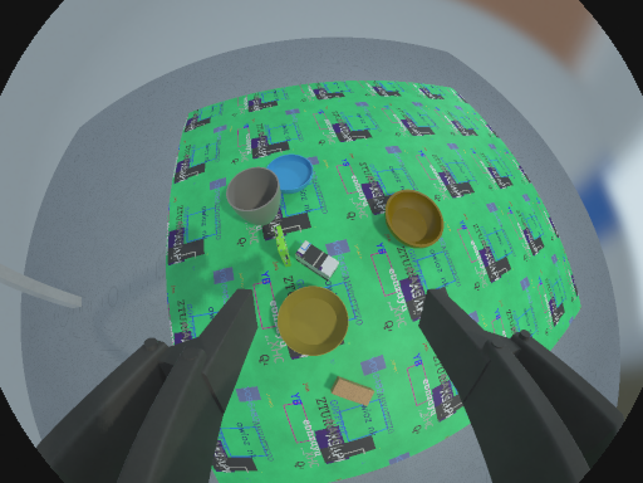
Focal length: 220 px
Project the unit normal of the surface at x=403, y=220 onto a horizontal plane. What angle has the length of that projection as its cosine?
90°
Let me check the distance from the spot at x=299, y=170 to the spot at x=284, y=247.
8.1 inches
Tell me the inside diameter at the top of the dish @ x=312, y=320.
3.8 inches
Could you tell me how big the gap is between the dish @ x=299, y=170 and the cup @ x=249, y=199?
0.5 inches
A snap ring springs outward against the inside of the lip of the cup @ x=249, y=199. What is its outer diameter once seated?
3.2 inches
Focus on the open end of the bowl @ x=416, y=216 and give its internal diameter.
4.1 inches
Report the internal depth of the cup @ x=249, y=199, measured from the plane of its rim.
2.9 inches
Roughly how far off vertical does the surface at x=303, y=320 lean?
90°
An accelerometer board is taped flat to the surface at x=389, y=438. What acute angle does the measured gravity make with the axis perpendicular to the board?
0°
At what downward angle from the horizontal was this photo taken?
67°
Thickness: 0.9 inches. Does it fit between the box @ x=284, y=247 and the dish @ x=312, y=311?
yes
